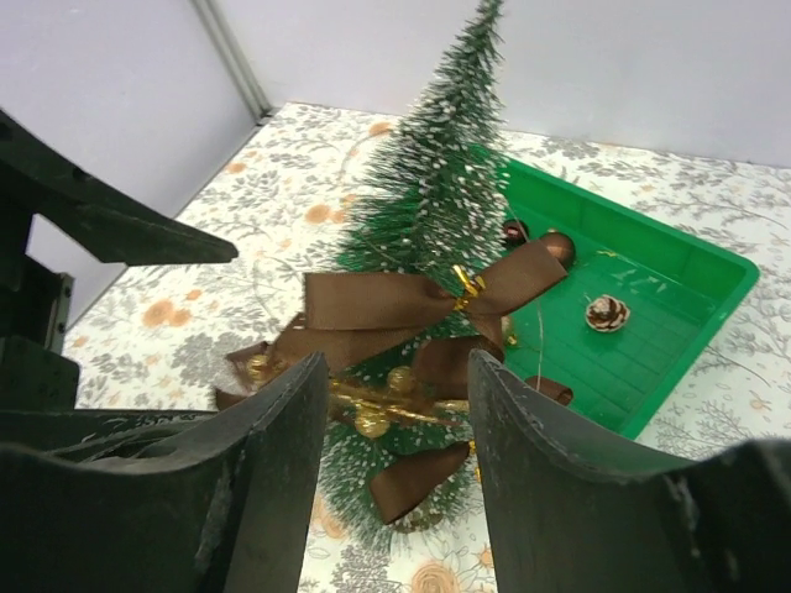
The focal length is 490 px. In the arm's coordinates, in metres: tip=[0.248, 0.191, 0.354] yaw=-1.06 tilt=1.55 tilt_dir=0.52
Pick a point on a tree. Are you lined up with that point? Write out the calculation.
Tree: at (427, 219)
Going straight down, the gripper lands at: (497, 569)
Offset right in the picture ≈ 0.013 m (measured in the arm's xy plane; from this camera angle, the point appears left of the landing spot)
Offset up in the picture ≈ 0.062 m
Picture right, in the arm's axes = (cos(yaw), sin(yaw)) = (cos(-1.06), sin(-1.06)) = (0.489, -0.872)
Picture up, in the arm's axes = (-sin(yaw), cos(yaw)) = (0.872, 0.489)
Move = offset right · picture right + offset up · picture up = 0.013 · (0.489, -0.872) + 0.062 · (0.872, 0.489) = (0.060, 0.019) m
Goal = tip + move = (0.248, 0.191) + (0.060, 0.019) = (0.308, 0.210) m
Distance to move = √(0.060² + 0.019²) = 0.063 m
Lined up (within 0.02 m)? 0.063 ≥ 0.02, so no
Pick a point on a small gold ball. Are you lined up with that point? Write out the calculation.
Small gold ball: at (402, 382)
Going straight down, the gripper lands at: (497, 569)
Offset right in the picture ≈ -0.008 m
Offset up in the picture ≈ 0.020 m
Picture right, in the arm's axes = (cos(yaw), sin(yaw)) = (cos(-1.06), sin(-1.06)) = (0.489, -0.872)
Picture up, in the arm's axes = (-sin(yaw), cos(yaw)) = (0.872, 0.489)
Move = offset right · picture right + offset up · picture up = -0.008 · (0.489, -0.872) + 0.020 · (0.872, 0.489) = (0.014, 0.017) m
Goal = tip + move = (0.248, 0.191) + (0.014, 0.017) = (0.262, 0.208) m
Distance to move = √(0.014² + 0.017²) = 0.022 m
Lined up (within 0.02 m)? 0.022 ≥ 0.02, so no
